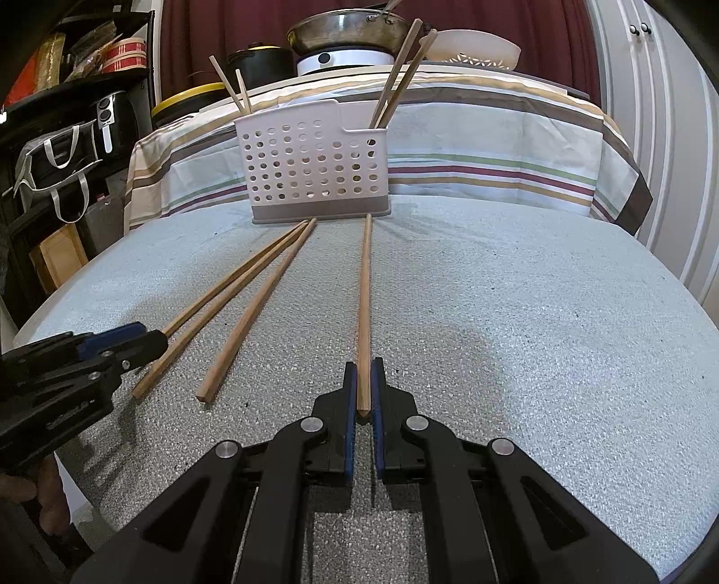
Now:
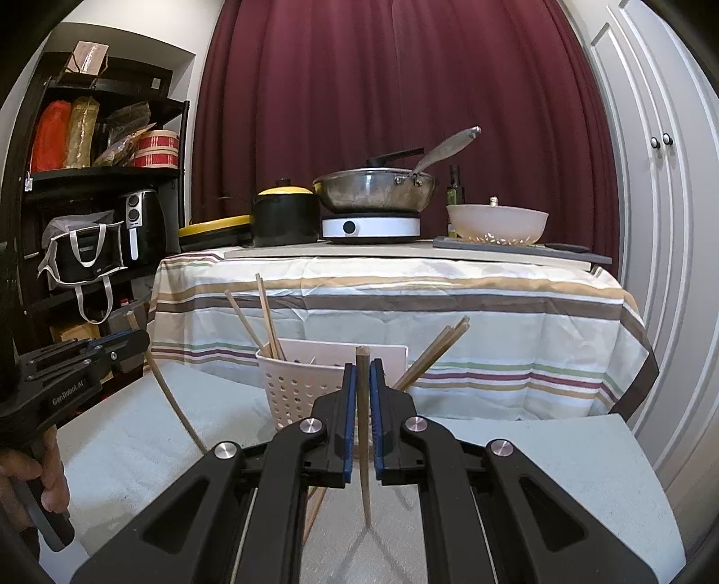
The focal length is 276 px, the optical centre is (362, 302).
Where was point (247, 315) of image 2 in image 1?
[224, 148]
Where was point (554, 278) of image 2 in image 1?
[529, 85]
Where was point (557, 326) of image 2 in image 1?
[538, 125]
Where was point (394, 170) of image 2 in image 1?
[366, 10]
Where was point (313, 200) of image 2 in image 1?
[286, 55]
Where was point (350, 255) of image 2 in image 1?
[326, 77]
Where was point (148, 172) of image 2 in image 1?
[117, 77]
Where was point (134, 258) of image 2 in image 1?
[108, 152]
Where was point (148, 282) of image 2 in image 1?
[123, 176]
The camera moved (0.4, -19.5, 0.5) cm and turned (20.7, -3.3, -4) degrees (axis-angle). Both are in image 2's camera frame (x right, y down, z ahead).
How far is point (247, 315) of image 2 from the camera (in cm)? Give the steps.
In image 1: (224, 148)
Lens distortion: too large to triangulate
Estimated depth ≈ 59.1 cm
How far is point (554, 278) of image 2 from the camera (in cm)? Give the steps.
In image 1: (529, 85)
Lens distortion: too large to triangulate
Estimated depth ≈ 39.3 cm
